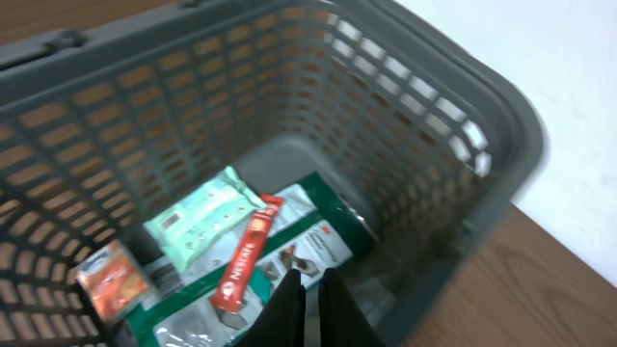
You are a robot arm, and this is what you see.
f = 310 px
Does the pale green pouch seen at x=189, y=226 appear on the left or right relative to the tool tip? Left for the pale green pouch seen at x=189, y=226.
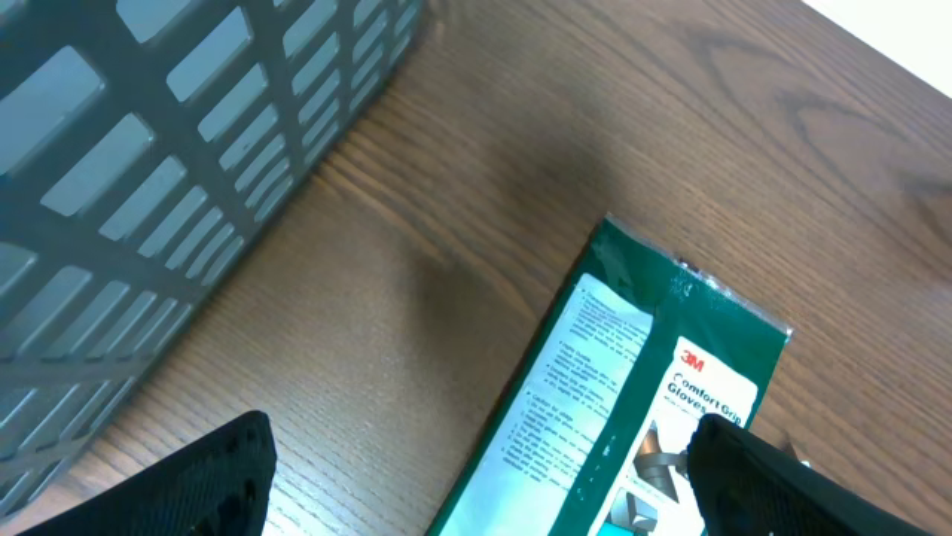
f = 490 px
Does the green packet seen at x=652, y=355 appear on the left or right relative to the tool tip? Right for the green packet seen at x=652, y=355.
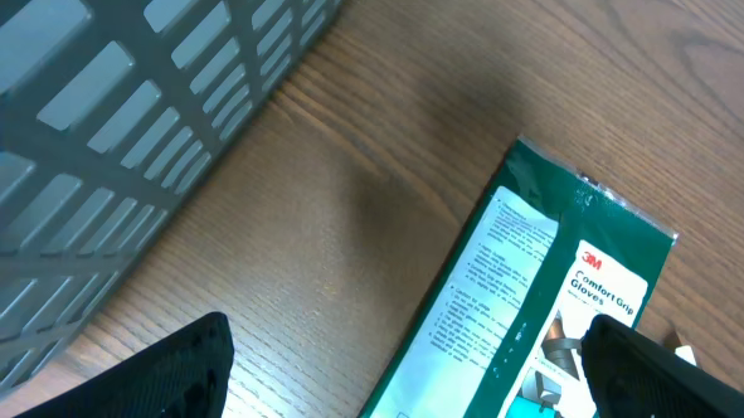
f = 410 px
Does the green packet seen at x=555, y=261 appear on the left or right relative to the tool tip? Right for the green packet seen at x=555, y=261.
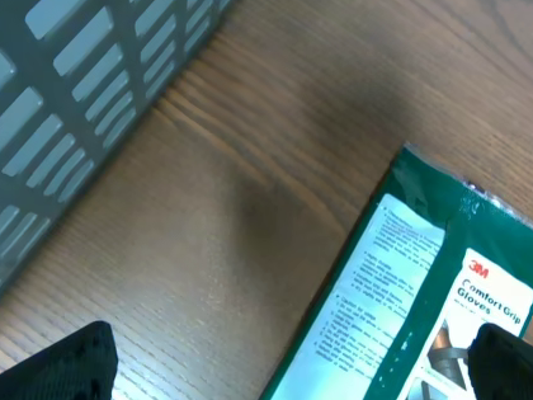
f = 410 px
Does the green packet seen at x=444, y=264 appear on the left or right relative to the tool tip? Right for the green packet seen at x=444, y=264.
